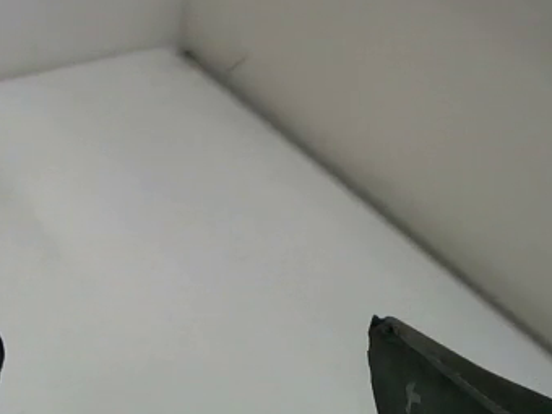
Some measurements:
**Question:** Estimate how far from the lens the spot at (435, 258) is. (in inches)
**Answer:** 26.6in

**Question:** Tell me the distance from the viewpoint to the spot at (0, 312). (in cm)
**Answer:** 49.5cm

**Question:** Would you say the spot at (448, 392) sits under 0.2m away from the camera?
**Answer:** yes

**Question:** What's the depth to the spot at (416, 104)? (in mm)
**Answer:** 661mm

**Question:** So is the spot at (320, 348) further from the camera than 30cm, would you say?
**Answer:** yes

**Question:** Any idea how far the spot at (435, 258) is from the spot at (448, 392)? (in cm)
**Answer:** 59.0cm

